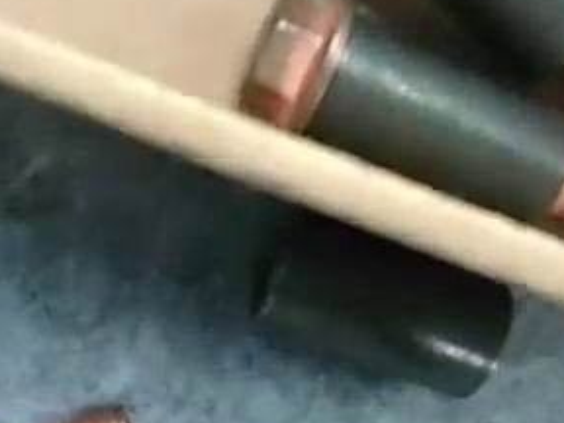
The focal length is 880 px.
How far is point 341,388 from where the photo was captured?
136mm

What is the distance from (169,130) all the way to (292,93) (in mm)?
36

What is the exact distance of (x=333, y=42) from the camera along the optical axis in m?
0.114

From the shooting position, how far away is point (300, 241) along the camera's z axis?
12.0 cm

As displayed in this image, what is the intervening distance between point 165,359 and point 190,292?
0.011m

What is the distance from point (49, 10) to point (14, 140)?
0.019m

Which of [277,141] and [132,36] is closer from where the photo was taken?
[277,141]

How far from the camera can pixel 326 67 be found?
11.4cm

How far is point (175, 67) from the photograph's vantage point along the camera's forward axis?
0.427 ft

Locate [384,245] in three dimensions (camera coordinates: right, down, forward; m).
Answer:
(0.014, 0.005, 0.122)

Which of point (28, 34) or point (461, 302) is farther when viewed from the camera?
point (461, 302)

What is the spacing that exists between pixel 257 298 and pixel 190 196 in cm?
1.9

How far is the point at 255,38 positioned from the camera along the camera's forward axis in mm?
131

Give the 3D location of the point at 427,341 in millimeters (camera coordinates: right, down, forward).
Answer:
(20, 18, 122)

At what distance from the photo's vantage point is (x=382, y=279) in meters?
0.121

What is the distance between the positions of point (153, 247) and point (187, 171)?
0.012 meters

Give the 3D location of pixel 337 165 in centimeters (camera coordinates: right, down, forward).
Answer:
(0.5, -0.4, 8.3)

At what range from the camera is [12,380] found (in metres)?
0.131

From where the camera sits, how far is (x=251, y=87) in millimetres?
117

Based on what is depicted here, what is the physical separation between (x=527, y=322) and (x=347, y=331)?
0.110 feet
